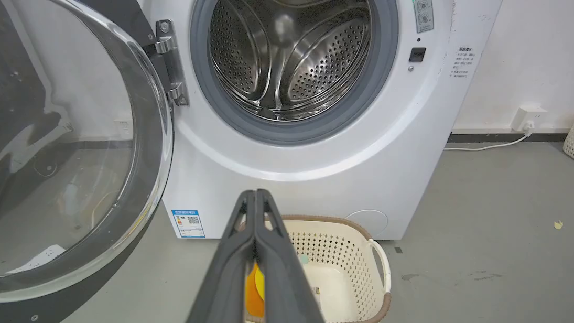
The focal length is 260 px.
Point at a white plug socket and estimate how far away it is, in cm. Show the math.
Pixel: (530, 116)
Endpoints: (523, 132), (535, 106)
Size in pixels = sqrt((535 - 523)^2 + (132 - 106)^2) = 29 px
True size ≈ 10.7 cm
Depth = focal length * true size / size in pixels = 260 * 10.7 / 29 = 95.9 cm
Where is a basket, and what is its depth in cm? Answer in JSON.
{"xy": [349, 287], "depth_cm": 59.0}
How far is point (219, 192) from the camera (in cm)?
59.5
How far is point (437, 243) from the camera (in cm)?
69.5
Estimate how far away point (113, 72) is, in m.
0.308
